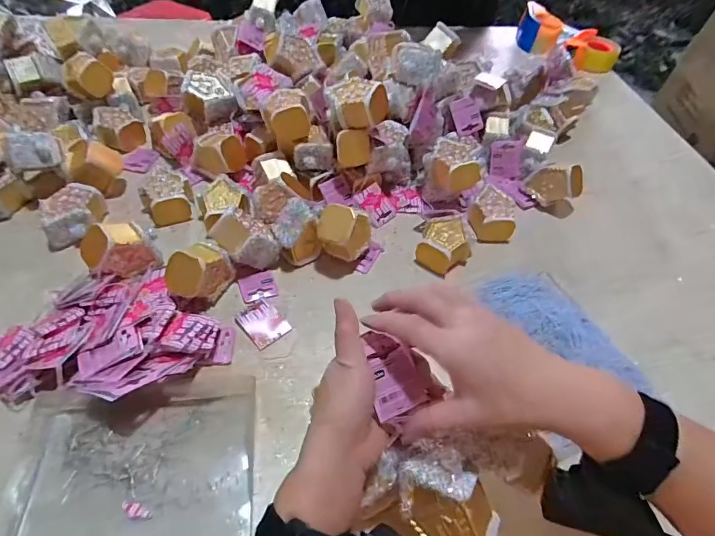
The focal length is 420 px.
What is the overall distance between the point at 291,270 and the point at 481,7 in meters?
0.981

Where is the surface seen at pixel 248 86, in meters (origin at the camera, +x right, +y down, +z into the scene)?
(-0.162, -0.270, 0.628)

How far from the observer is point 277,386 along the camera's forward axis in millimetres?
475

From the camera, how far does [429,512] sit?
32.8 cm

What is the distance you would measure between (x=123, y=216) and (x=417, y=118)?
45.3 cm

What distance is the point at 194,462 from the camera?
419mm

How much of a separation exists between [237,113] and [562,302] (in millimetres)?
567

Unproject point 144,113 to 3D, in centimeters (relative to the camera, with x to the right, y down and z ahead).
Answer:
(-39.6, -28.8, 78.6)

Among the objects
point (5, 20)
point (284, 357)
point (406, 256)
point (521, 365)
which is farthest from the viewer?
point (5, 20)

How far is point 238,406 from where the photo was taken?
1.505ft

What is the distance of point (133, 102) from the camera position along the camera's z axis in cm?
73.3

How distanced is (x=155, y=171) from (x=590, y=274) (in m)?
0.645

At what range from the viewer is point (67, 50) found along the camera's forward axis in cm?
70.1

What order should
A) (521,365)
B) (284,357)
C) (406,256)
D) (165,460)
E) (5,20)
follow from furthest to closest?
1. (5,20)
2. (406,256)
3. (284,357)
4. (165,460)
5. (521,365)

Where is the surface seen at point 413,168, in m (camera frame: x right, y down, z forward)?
(0.093, -0.165, 0.702)

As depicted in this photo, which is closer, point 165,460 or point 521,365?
point 521,365

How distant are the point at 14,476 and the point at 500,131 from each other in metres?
0.777

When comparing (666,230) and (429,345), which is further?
(666,230)

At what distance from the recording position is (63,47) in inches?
27.39

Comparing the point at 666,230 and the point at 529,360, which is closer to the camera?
the point at 529,360

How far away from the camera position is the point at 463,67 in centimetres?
75.6

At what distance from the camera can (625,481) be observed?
0.277 metres

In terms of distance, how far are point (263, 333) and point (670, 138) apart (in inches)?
33.29
